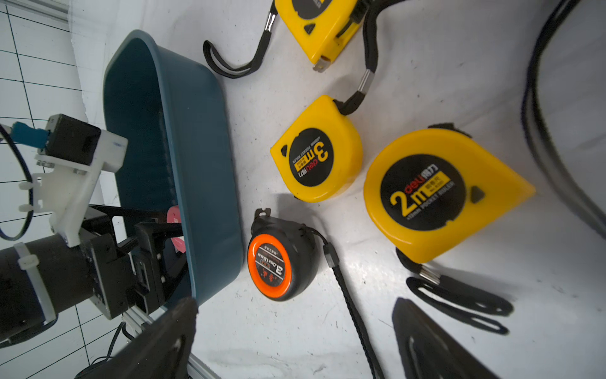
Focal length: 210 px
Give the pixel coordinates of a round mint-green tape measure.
This image doesn't seem to have a round mint-green tape measure in it.
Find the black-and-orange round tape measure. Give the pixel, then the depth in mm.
column 278, row 261, 153 mm
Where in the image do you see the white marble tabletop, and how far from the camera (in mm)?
column 443, row 81, 111 mm
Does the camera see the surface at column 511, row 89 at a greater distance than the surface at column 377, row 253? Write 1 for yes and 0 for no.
0
